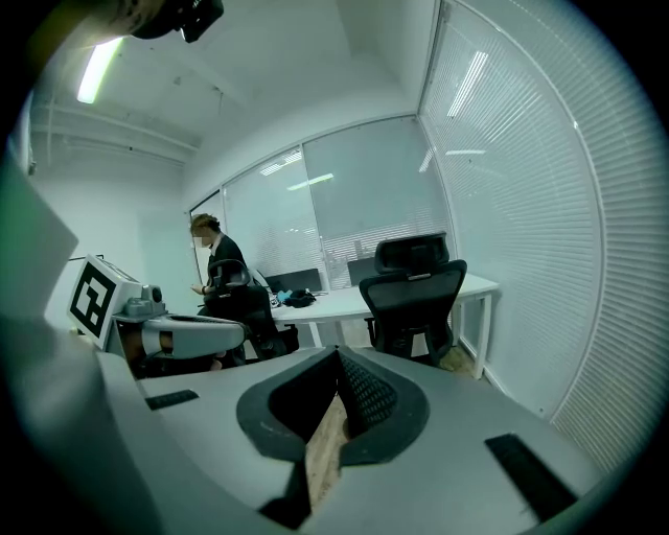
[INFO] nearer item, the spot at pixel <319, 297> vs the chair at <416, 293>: chair at <416, 293>
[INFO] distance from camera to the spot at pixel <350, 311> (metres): 0.958
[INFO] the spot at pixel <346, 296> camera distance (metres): 1.291
